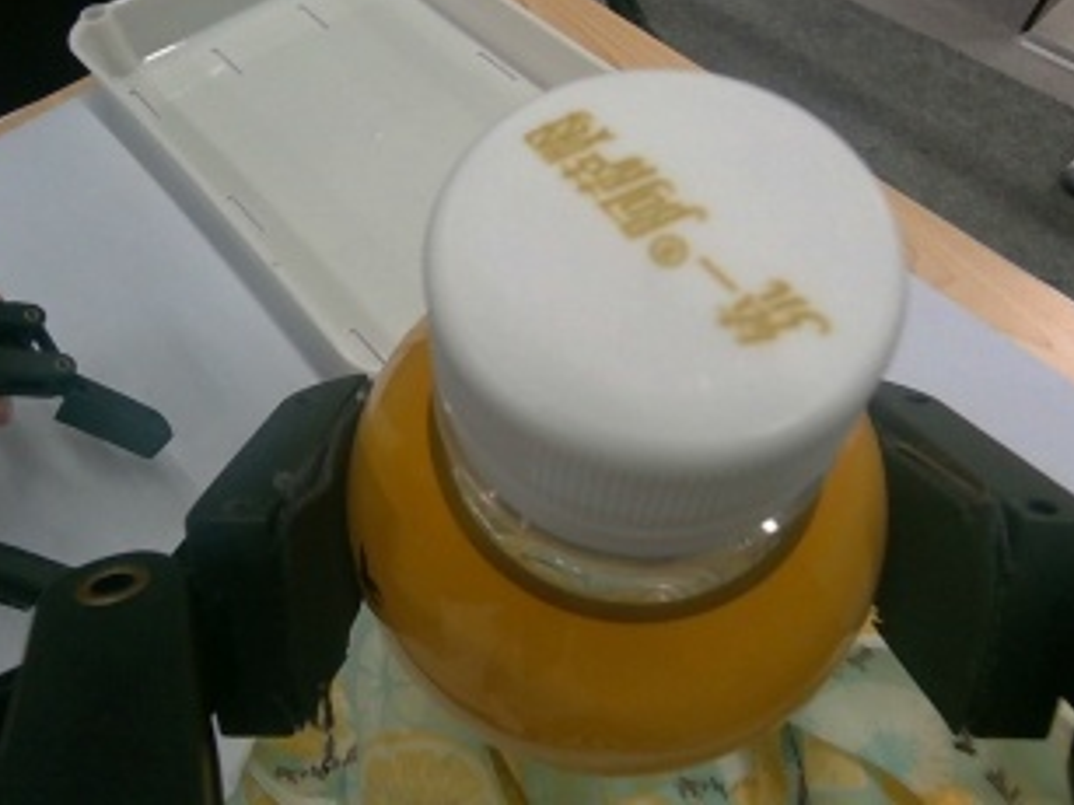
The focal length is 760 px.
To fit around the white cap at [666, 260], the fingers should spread 0.032 m.
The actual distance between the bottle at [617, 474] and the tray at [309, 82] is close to 0.463 m.
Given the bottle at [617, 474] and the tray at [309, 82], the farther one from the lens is the tray.
